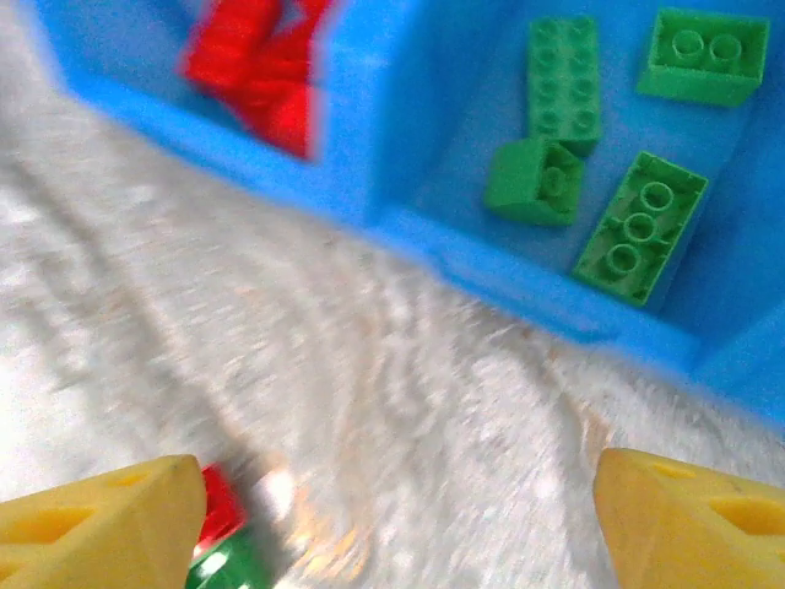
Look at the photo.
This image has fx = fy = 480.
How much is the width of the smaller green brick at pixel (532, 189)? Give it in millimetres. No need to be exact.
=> ~41 millimetres
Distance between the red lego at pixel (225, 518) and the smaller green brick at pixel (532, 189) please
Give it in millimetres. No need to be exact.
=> ~201 millimetres
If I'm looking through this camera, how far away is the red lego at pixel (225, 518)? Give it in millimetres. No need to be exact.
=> ~214 millimetres
